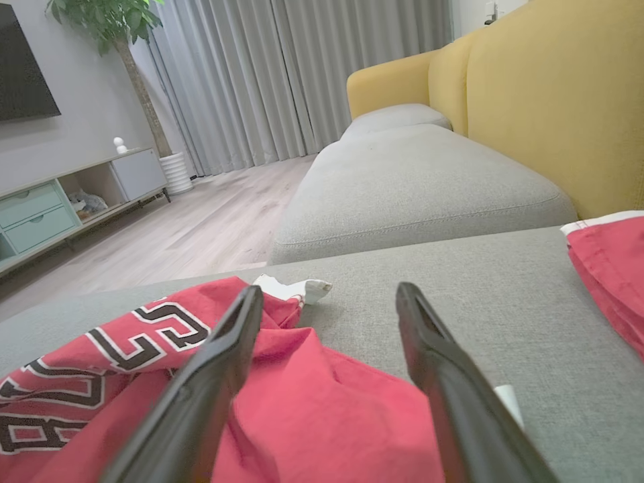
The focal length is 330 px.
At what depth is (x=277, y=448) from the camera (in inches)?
5.59

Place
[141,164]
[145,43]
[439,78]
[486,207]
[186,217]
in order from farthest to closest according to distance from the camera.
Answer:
[145,43] → [141,164] → [186,217] → [439,78] → [486,207]

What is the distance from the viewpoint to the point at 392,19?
308.9cm

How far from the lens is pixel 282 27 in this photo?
325.2 centimetres

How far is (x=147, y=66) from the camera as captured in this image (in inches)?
136.50

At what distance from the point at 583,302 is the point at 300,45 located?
3.619m

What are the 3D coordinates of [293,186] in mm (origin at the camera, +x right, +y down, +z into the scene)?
(-208, -400, 2465)

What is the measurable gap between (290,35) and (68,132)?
2.096 meters

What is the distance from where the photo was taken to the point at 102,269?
1.751 meters

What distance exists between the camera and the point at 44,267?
2046 mm

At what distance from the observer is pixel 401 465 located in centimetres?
11.9

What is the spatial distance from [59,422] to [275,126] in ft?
12.112

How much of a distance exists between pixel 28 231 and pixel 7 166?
23.65 inches

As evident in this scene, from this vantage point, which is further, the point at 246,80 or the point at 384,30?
the point at 246,80

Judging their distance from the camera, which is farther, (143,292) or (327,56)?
(327,56)

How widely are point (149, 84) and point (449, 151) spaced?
11.816ft

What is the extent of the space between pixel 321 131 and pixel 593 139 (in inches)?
127.15

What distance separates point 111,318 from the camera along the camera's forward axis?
0.389 metres

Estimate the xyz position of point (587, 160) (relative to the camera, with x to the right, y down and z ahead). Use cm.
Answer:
(43.8, -13.3, 54.1)

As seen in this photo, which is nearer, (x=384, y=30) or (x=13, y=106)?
(x=13, y=106)

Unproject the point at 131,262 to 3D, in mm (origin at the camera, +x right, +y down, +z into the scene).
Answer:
(-1007, 113, 1743)

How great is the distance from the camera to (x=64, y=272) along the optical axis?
1.856 metres

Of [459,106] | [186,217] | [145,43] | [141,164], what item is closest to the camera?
[459,106]
